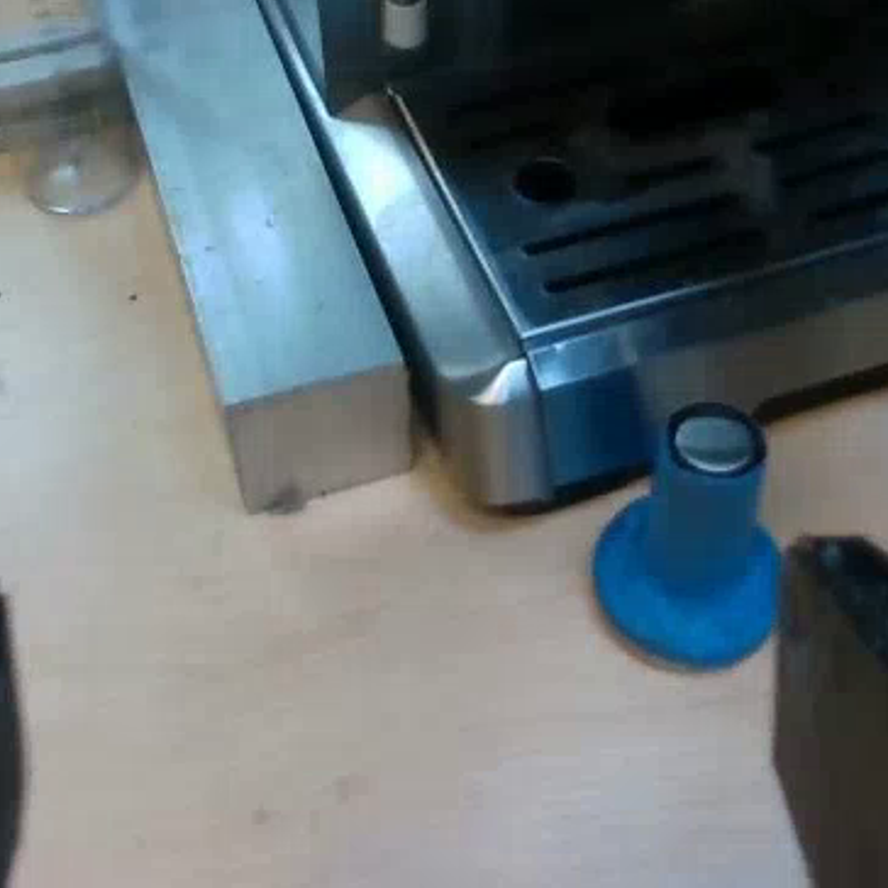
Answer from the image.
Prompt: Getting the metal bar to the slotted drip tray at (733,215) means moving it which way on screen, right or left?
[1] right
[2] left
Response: [1] right

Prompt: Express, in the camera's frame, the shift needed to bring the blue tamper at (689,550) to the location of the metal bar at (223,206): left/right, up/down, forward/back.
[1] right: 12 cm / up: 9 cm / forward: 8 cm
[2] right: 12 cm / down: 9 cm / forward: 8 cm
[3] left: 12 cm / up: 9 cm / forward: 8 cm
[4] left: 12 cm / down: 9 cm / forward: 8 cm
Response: [3] left: 12 cm / up: 9 cm / forward: 8 cm

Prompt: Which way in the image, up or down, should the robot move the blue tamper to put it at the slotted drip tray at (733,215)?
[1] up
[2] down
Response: [1] up

